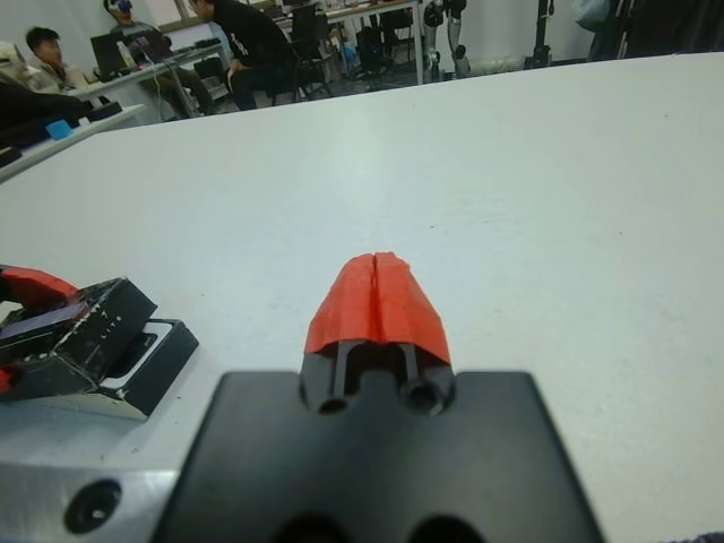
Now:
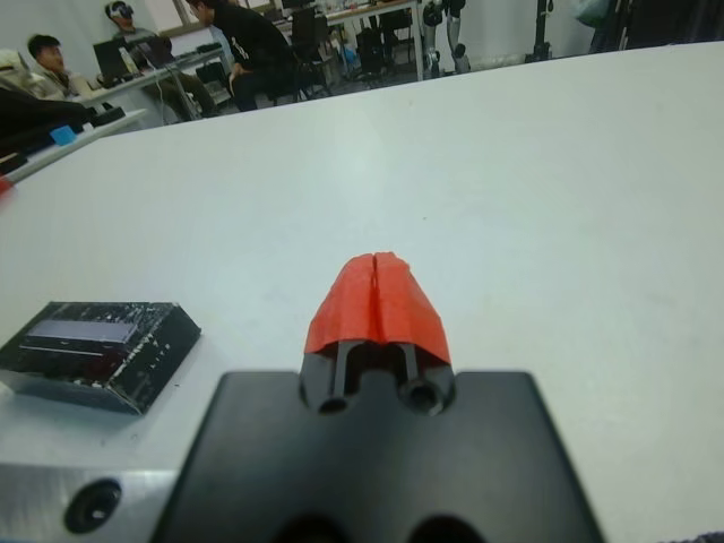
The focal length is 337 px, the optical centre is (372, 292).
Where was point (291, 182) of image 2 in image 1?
[291, 184]
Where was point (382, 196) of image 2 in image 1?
[384, 201]
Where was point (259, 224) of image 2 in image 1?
[259, 227]
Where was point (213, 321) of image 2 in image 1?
[211, 328]
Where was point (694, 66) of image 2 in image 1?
[696, 74]
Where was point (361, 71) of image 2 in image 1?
[361, 70]
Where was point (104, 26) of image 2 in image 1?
[102, 20]
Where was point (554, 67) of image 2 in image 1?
[557, 73]
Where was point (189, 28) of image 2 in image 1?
[188, 23]
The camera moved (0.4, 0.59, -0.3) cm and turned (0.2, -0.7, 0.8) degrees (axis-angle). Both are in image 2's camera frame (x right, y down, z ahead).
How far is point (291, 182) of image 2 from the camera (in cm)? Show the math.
Match in image 1: (291, 184)
Lens distortion: small
Corrected for the turn = (291, 184) rotated by (-0.2, 0.7, -0.8) degrees = (294, 187)
Disparity in y = 187 - 182 = 5 px, too small to triangulate
Depth by eye: about 37.5 cm
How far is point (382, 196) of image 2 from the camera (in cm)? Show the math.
Match in image 1: (384, 201)
Lens distortion: small
Corrected for the turn = (384, 201) rotated by (-0.2, 0.7, -0.8) degrees = (387, 202)
Disparity in y = 202 - 196 = 6 px, too small to triangulate
Depth by eye: about 30.2 cm
